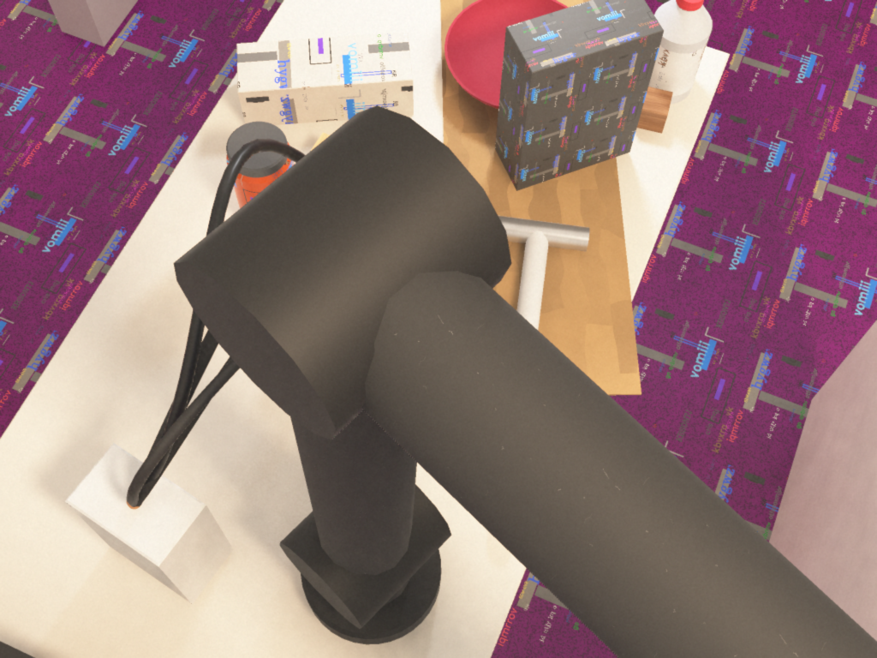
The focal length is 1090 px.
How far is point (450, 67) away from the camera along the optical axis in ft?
4.194

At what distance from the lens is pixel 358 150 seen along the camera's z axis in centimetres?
46.0

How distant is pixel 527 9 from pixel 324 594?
76.3 cm

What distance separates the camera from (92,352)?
1.162 meters

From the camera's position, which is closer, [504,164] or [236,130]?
[236,130]

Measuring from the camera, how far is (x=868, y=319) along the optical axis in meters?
2.077

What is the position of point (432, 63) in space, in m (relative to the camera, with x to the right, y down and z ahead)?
(-0.007, -0.324, 1.337)

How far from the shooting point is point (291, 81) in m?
1.241

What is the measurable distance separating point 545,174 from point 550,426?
84.3 cm

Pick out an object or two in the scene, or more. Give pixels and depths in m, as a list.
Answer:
- block (655, 110): 1.264 m

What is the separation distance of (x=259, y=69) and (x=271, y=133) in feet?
0.530

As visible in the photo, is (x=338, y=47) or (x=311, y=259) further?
(x=338, y=47)

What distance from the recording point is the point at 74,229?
7.061 feet

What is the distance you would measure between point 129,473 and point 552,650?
105.0 centimetres

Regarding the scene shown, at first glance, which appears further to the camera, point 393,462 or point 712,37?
point 712,37

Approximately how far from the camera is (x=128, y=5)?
237.9 cm

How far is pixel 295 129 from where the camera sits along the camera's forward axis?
1.292 metres

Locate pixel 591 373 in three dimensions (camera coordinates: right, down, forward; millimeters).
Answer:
(161, 47, 1153)
